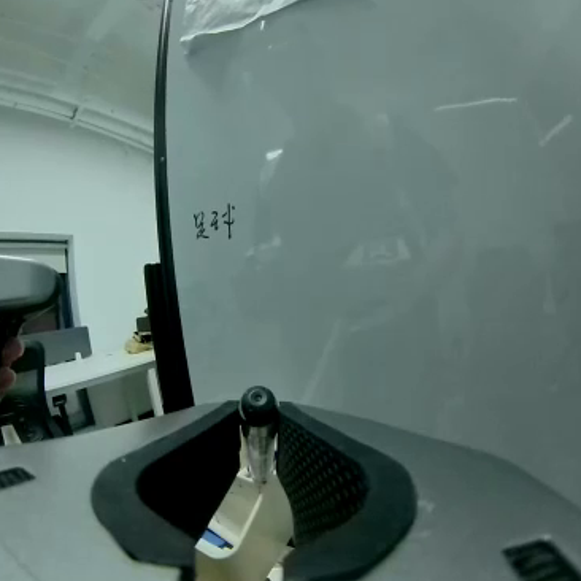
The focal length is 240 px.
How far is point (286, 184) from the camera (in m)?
0.17
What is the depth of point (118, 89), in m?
1.86
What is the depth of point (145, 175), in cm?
241.2
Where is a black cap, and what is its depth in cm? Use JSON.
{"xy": [256, 408], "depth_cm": 7.9}
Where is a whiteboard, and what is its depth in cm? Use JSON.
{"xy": [465, 154], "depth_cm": 10.8}
